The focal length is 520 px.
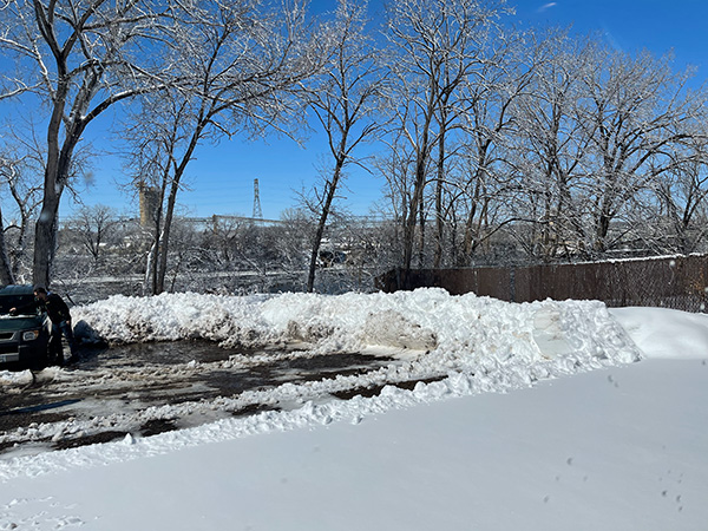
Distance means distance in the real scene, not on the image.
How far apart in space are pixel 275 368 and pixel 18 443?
493 centimetres

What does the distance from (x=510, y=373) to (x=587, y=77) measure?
22.3 meters

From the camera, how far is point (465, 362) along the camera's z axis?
994cm

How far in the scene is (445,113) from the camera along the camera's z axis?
996 inches

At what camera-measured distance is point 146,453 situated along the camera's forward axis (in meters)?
5.08

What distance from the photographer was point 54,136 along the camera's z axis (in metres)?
16.3

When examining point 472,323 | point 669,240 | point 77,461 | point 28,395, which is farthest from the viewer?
point 669,240

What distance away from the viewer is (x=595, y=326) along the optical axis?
1023 centimetres

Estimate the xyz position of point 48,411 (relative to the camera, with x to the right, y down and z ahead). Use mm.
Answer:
(-4382, 2094, 7430)

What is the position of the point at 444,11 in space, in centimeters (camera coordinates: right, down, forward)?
(413, -1162, 2364)

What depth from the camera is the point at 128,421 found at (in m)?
6.66

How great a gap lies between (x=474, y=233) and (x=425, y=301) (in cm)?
1532

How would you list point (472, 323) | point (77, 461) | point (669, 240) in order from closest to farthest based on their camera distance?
point (77, 461), point (472, 323), point (669, 240)

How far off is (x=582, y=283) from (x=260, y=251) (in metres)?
30.2

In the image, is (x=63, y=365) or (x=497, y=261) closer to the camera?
(x=63, y=365)

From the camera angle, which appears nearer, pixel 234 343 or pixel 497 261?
pixel 234 343

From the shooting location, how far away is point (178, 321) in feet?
49.3

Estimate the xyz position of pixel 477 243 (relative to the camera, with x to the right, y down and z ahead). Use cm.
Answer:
(623, -110, 2612)

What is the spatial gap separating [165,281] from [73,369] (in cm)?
2636

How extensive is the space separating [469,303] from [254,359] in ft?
16.8

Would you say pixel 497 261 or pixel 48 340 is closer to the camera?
pixel 48 340

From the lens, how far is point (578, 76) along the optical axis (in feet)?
82.8

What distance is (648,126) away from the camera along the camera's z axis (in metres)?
23.7
